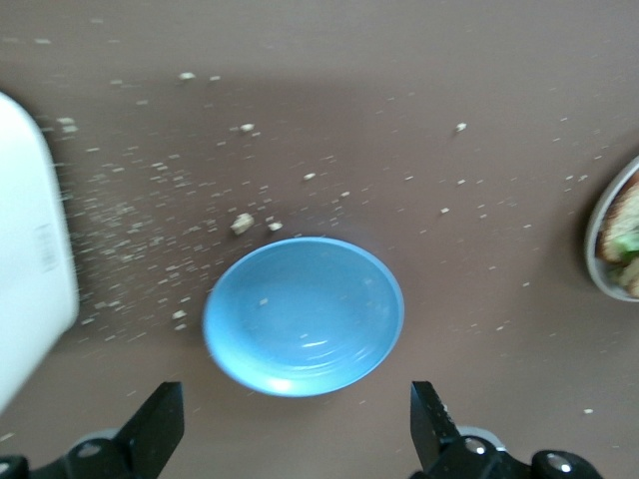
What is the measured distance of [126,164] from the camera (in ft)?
1.045

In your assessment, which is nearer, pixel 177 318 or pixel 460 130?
pixel 460 130

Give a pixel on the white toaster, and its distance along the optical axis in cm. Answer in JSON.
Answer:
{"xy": [30, 249], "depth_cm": 27.8}

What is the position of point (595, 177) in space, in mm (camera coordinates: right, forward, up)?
(271, 380, 66)

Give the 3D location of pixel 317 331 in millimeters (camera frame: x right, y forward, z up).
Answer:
(-6, 419, -95)

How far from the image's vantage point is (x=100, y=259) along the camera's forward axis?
1.162 feet

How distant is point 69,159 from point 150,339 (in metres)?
0.194

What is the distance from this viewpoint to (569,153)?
36.5 cm

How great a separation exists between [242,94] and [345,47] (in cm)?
8.9

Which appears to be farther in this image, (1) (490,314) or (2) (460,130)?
(1) (490,314)

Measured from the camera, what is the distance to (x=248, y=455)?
19.94 inches

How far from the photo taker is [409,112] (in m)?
0.329

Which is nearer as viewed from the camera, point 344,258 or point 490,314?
point 344,258

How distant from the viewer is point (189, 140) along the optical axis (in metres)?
0.317

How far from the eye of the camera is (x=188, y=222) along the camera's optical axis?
1.145ft

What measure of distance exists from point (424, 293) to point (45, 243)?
1.157 feet

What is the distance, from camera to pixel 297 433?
499mm

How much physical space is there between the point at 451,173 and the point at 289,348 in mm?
249
